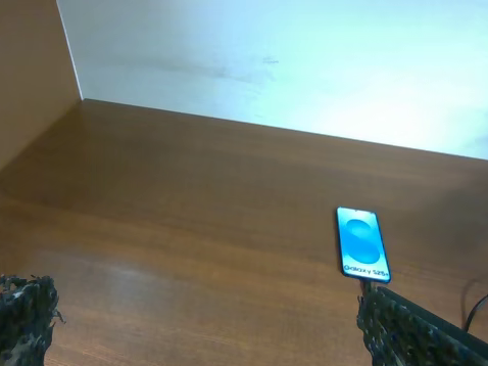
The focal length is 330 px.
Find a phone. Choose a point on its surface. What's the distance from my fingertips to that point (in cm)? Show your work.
Where the fingertips would meet: at (211, 302), depth ≈ 9.5 cm
Phone: at (363, 261), depth ≈ 55.1 cm
Forward = object depth - fingertip depth = 55.1 - 9.5 = 45.6 cm
Right of the fingertips ≈ 25.0 cm
Down from the fingertips ≈ 9.4 cm
Total distance = √(forward² + right² + down²) = √(45.6² + 25.0² + 9.4²) = 52.8 cm
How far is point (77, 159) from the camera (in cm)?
73.2
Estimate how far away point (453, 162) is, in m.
0.804
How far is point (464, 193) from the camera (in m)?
0.714
